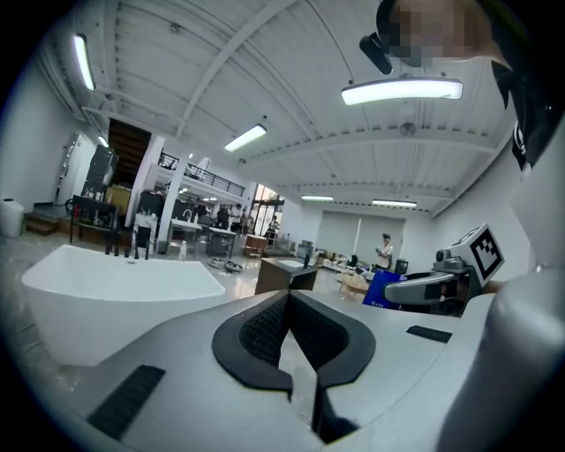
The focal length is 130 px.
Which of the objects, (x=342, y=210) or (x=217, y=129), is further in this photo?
(x=342, y=210)

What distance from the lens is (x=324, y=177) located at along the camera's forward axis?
357.6 centimetres

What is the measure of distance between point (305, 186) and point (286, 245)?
2802mm

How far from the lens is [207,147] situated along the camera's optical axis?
3028mm

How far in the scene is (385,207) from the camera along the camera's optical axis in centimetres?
430.6

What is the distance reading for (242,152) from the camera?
10.272 ft

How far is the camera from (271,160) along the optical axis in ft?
9.579

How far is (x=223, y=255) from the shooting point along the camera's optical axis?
384.3 cm

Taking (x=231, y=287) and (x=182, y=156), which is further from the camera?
(x=182, y=156)

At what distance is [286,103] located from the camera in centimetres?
151.6

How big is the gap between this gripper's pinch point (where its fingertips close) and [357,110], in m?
2.194

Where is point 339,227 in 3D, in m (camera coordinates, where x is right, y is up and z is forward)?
(2.299, -0.123, 5.379)

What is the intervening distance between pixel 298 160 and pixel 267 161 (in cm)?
76.4

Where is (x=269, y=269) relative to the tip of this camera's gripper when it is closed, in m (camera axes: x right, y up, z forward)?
(-0.189, -0.491, 1.434)

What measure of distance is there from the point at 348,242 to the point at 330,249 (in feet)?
2.643

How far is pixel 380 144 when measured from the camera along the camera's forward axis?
1.743 m

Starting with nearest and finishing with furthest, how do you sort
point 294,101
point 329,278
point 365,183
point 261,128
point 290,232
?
point 294,101 → point 261,128 → point 365,183 → point 329,278 → point 290,232

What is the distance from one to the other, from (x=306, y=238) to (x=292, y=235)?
28.41 inches

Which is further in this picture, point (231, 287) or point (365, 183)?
point (365, 183)

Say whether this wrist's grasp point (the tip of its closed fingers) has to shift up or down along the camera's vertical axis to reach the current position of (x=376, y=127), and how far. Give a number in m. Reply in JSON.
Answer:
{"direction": "up", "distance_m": 1.460}

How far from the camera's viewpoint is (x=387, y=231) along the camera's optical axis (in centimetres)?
430.5

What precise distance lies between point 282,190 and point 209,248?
333.2 centimetres

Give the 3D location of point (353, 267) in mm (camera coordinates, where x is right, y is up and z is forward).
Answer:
(2678, -1668, 4736)

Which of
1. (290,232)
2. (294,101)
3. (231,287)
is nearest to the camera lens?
(294,101)

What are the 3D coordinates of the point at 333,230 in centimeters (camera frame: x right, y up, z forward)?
(207.0, -27.6, 550.4)

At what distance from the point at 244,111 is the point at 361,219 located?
5.191 metres

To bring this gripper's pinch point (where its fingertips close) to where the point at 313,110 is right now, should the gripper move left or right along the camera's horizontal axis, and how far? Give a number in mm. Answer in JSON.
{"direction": "right", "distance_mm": 406}
